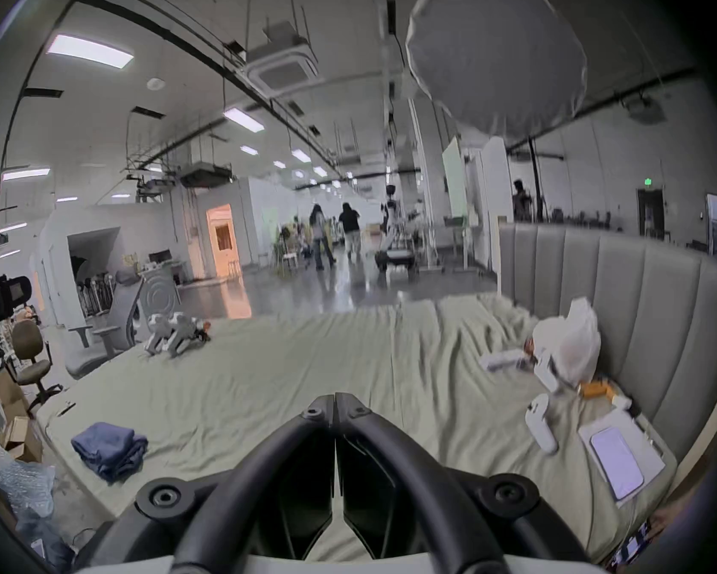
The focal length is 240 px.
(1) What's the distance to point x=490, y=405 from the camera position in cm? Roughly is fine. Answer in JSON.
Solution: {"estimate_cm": 45}
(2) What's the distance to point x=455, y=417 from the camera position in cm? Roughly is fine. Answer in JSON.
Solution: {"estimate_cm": 45}
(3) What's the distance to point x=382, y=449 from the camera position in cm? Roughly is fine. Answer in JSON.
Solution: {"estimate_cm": 6}
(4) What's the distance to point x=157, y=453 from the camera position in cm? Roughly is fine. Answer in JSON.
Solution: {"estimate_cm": 33}
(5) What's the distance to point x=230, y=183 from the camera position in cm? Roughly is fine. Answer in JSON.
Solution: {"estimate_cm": 647}
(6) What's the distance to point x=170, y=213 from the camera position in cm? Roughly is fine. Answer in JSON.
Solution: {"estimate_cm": 598}
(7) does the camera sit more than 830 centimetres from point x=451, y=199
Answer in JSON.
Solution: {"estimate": false}
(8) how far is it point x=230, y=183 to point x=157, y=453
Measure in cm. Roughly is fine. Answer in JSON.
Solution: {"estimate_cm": 796}
